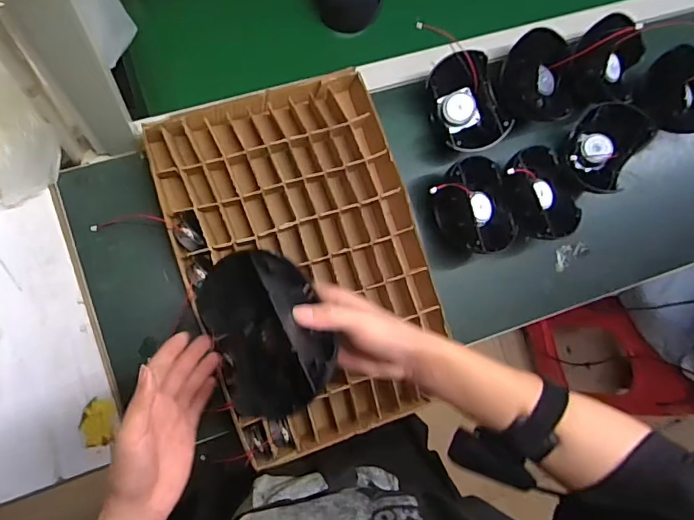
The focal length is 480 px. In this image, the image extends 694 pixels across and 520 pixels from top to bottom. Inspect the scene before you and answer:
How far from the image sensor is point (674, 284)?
3.397 ft

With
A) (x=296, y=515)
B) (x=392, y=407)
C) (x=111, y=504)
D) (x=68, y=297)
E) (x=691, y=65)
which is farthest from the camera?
(x=691, y=65)

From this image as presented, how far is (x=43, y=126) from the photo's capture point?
0.49 metres

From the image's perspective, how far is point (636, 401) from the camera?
4.207 ft

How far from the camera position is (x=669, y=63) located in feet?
2.67

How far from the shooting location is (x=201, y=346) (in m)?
0.43

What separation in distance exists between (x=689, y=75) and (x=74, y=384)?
3.201ft

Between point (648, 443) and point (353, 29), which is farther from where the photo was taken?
point (353, 29)

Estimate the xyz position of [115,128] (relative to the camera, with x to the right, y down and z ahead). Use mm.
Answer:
(-268, -152, 524)

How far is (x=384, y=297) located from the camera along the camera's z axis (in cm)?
66.7

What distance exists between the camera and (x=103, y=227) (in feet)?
1.96

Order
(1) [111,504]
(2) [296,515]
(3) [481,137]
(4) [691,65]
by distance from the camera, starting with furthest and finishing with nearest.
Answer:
(4) [691,65], (3) [481,137], (2) [296,515], (1) [111,504]

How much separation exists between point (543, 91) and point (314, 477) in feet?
2.06

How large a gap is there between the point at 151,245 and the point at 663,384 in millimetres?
1146

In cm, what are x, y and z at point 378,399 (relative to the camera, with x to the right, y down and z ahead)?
(3.6, 18.1, 62.6)

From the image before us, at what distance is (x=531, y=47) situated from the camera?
72.7 centimetres

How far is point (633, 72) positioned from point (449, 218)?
1.243 ft

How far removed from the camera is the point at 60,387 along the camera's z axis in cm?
55.2

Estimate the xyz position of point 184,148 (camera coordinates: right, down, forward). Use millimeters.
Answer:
(-220, -149, 621)

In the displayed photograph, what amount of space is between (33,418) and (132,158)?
1.165ft

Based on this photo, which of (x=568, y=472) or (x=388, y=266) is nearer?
(x=568, y=472)

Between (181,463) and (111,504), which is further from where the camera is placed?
(181,463)

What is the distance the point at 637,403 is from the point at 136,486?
1.30 meters
